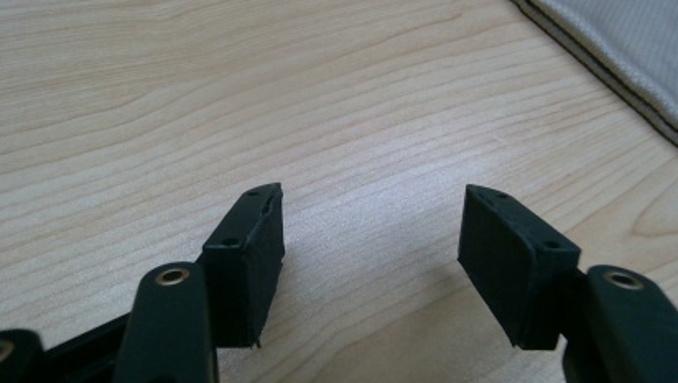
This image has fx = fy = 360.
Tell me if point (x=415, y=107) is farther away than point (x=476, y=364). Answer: yes
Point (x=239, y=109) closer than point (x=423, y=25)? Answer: yes
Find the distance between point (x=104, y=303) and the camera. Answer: I'd estimate 10.2 centimeters.
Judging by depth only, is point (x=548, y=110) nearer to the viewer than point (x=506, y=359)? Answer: no
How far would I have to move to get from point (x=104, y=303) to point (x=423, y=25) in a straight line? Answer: Roughly 17.8 centimeters in a straight line.
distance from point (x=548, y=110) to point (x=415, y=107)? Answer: Best guess: 5.8 centimeters.
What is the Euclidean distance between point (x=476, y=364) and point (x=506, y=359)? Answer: Best guess: 0.9 centimeters.
